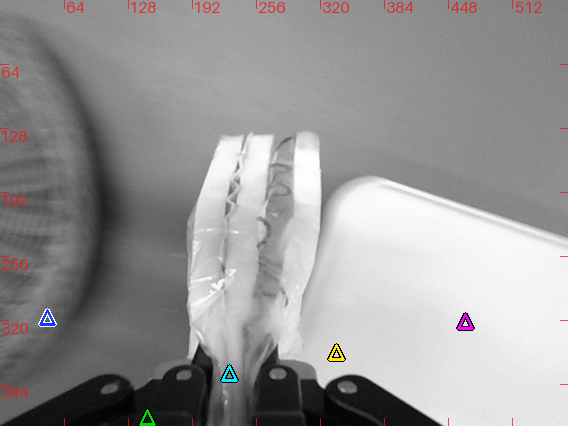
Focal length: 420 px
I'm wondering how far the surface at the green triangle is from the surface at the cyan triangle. 3.5 cm.
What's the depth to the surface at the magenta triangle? 32.7 cm.
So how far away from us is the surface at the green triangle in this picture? 9.1 cm.
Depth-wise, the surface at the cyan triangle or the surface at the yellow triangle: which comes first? The surface at the cyan triangle.
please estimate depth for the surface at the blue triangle 24.7 cm.
